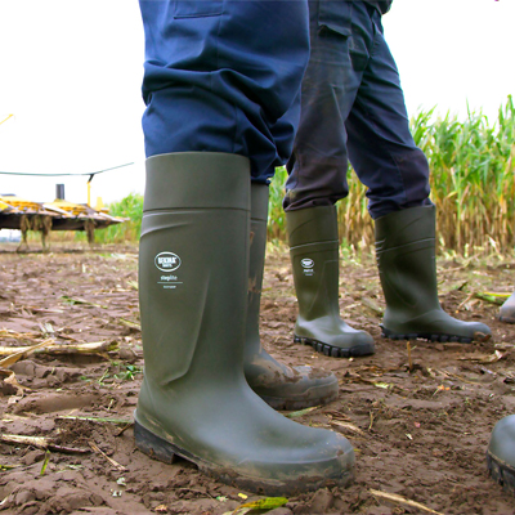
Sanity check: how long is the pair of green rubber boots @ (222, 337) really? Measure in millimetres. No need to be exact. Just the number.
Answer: 446
